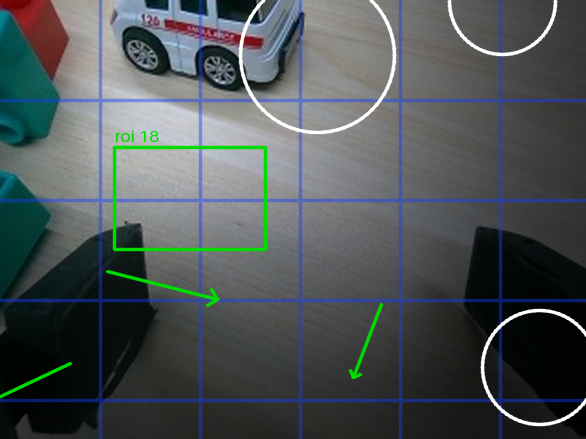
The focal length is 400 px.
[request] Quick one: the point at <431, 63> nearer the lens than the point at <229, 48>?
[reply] no
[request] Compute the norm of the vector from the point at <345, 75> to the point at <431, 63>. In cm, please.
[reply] approximately 3.4 cm
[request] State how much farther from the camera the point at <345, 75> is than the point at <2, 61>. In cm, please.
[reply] approximately 4.4 cm
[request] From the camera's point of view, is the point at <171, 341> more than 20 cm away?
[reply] no
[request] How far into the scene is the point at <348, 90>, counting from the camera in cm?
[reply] approximately 14.2 cm
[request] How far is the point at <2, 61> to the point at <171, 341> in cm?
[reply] approximately 8.7 cm
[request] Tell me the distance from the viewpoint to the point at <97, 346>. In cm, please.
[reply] approximately 6.5 cm
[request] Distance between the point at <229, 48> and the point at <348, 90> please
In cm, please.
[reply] approximately 4.4 cm
